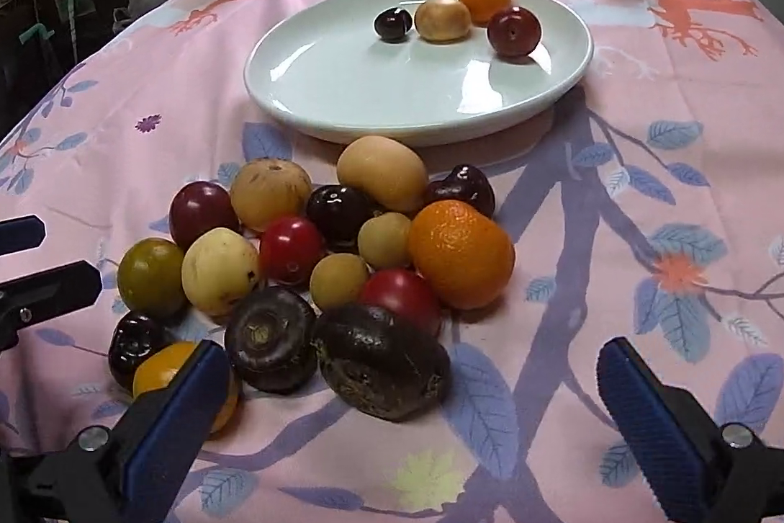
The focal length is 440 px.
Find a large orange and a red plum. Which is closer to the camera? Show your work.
Large orange: at (460, 253), depth ≈ 16.2 cm
Red plum: at (514, 32), depth ≈ 29.5 cm
Depths: 16.2 < 29.5
Closer to the camera: large orange
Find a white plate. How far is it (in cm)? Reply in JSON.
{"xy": [350, 101], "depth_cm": 29.7}
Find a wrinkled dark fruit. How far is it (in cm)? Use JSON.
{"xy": [383, 360], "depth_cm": 13.6}
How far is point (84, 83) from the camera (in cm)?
41.9
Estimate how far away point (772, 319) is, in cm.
14.9
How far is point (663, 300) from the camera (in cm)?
16.9
